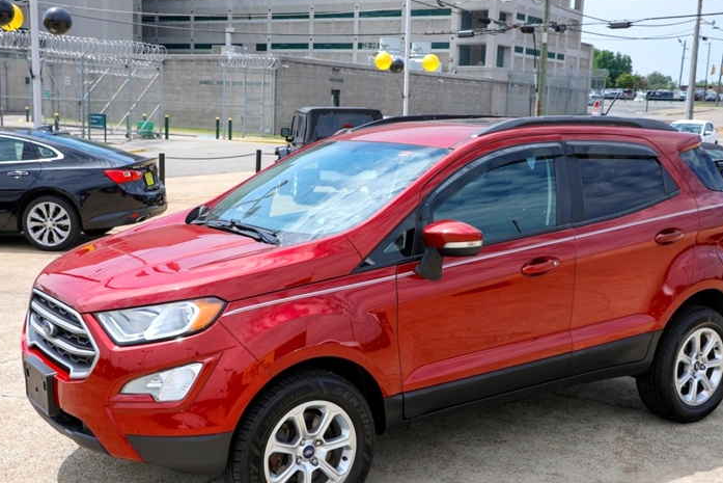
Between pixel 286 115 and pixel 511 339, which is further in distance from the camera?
pixel 286 115

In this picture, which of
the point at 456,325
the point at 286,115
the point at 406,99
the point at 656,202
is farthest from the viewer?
the point at 286,115

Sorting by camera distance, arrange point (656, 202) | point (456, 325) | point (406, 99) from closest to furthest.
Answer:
point (456, 325) → point (656, 202) → point (406, 99)

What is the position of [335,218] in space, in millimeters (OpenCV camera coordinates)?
(-124, -108, 4377)

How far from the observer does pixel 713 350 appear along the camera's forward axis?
5.47 m

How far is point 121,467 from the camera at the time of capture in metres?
4.66

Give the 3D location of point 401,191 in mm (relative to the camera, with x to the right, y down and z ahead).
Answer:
(191, -235, 4345)

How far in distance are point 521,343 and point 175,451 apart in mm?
1849

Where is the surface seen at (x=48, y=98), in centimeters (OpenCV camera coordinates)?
(-1389, -634, 4075)

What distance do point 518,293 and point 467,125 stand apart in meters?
1.03

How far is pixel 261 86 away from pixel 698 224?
139 ft

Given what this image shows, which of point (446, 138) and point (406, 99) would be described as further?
point (406, 99)

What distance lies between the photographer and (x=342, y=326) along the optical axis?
13.0ft

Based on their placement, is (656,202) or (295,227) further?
(656,202)

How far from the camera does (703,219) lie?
17.6ft

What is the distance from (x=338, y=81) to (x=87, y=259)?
4927cm

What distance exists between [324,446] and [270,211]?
4.41 ft

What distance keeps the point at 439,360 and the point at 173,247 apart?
1.38 meters

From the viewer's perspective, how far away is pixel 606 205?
16.5ft

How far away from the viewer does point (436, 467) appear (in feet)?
15.4

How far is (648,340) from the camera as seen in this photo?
5.15 metres

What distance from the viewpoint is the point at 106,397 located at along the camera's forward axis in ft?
12.3

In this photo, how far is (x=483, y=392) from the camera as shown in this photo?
4.53m
